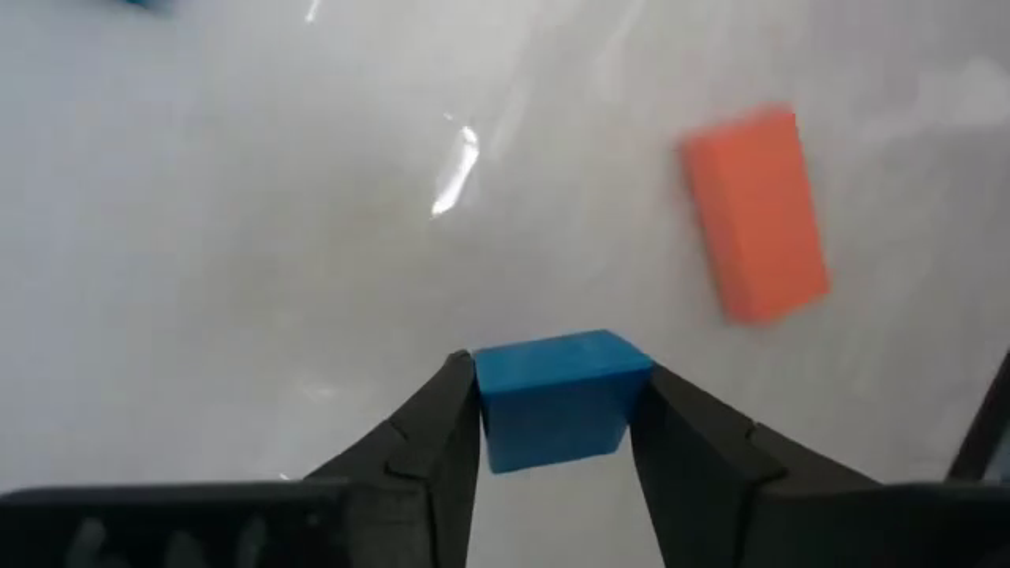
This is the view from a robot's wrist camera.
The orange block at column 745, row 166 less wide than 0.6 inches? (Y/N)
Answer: N
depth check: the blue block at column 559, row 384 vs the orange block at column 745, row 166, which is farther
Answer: the orange block
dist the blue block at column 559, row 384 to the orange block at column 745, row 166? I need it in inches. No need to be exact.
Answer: 4 inches
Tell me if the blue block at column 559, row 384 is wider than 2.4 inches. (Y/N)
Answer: N
